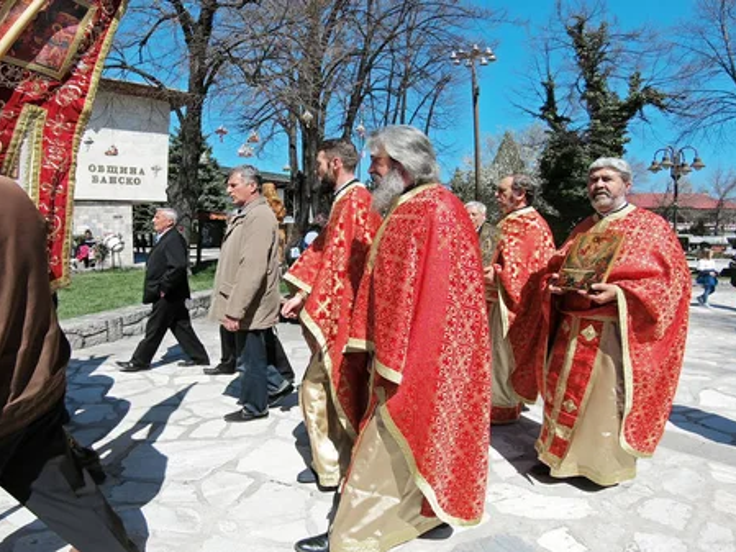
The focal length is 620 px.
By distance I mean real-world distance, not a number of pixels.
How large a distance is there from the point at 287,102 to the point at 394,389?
11.7m

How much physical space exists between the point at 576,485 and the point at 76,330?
6.32 m

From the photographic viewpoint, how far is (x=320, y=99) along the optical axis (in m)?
15.3

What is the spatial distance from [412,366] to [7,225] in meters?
1.65

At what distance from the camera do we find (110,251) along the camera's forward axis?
2228cm

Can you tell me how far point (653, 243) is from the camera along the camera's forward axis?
3641 millimetres

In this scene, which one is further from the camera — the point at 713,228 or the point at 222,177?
the point at 713,228

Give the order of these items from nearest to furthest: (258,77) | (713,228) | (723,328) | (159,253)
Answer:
(159,253)
(723,328)
(258,77)
(713,228)

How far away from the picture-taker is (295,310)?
394 centimetres

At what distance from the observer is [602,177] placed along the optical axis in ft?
12.5

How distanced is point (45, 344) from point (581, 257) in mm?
3008

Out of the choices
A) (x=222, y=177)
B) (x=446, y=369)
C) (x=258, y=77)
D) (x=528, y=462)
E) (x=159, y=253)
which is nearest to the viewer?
(x=446, y=369)

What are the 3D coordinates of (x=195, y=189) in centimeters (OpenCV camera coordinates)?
(-495, -250, 1763)

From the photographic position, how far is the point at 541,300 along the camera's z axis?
4173 millimetres

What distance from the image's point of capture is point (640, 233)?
3679 mm

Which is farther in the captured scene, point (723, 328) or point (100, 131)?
point (100, 131)

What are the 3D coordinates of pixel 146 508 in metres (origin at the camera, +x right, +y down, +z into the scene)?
(-1.23, 1.30, 3.41)

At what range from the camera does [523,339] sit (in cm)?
443

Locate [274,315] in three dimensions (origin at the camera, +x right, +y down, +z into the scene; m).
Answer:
(-0.73, 0.31, 4.83)

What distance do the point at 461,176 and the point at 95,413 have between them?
4306 cm

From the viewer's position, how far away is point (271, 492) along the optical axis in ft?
12.0

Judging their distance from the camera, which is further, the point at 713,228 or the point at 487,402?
the point at 713,228

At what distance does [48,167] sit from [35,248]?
1.33 m
